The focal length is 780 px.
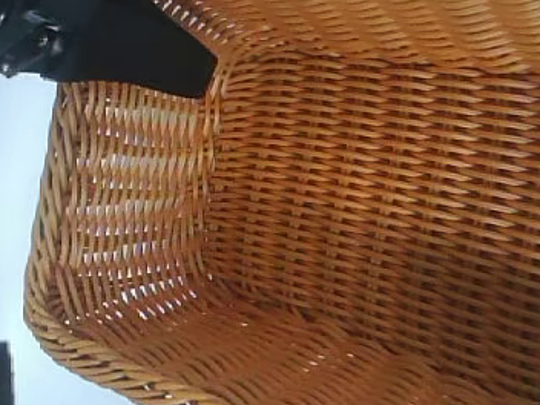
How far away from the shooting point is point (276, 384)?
295 millimetres

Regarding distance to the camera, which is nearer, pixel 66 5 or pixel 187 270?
pixel 66 5

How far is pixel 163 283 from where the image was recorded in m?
0.376

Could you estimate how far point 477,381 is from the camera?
0.297m

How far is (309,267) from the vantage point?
1.140 ft

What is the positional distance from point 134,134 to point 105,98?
22 mm

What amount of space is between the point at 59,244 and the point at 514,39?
0.204 metres

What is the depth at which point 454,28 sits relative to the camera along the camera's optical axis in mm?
287

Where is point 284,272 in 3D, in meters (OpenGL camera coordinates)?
(0.007, -0.032, -0.355)

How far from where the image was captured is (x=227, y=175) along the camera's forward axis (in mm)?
380

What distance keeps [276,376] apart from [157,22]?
0.479ft

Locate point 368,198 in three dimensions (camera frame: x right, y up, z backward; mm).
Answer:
(42, 2, -332)

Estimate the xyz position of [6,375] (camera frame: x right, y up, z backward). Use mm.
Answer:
(-38, -25, -117)

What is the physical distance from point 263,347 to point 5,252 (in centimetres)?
23.0

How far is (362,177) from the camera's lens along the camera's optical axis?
33.5 cm

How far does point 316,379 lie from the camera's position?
300 millimetres

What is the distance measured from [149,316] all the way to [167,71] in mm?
111

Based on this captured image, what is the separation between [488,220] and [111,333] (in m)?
0.162

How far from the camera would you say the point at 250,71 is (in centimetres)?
37.7

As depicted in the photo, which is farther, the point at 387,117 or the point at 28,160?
the point at 28,160
